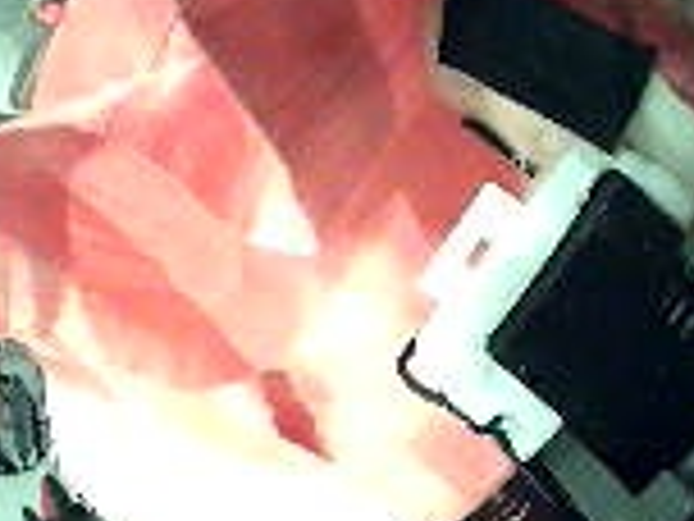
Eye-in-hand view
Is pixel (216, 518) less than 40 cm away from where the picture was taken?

yes

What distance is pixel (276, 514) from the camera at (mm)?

About 233 mm from the camera.

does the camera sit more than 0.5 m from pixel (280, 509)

no

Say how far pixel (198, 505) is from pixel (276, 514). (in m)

roughly 0.112 m

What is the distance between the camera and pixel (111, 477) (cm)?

That's 36.0 cm.

